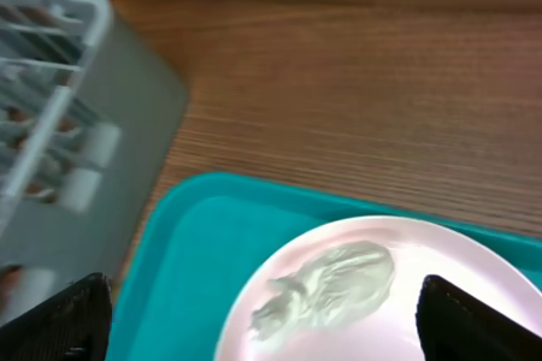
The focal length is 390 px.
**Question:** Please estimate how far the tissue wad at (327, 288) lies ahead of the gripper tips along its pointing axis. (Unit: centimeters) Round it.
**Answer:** ~9 centimeters

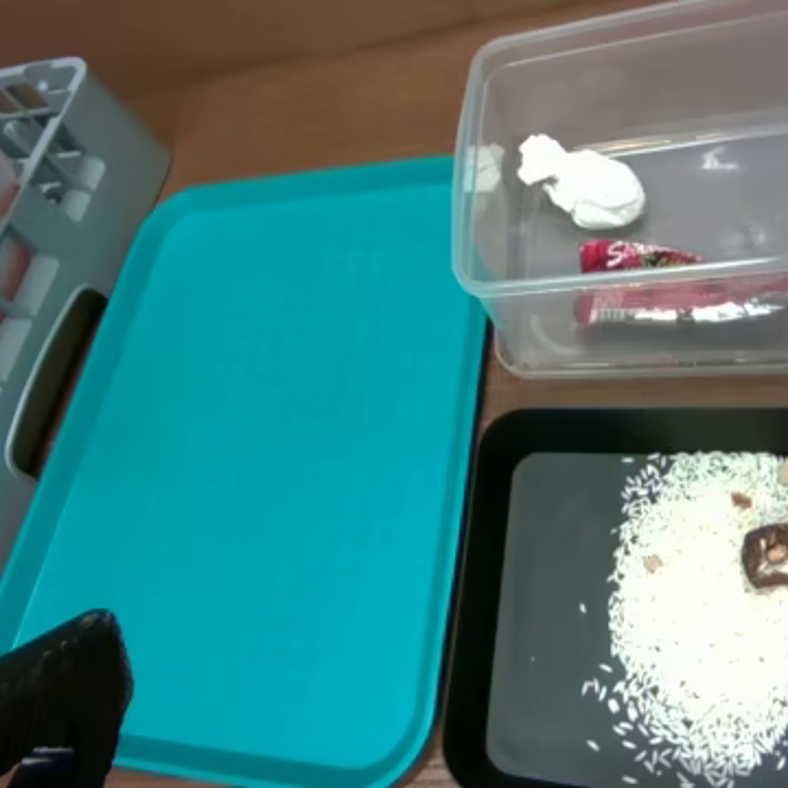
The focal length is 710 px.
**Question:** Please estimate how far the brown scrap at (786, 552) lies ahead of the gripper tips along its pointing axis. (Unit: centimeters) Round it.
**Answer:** ~20 centimeters

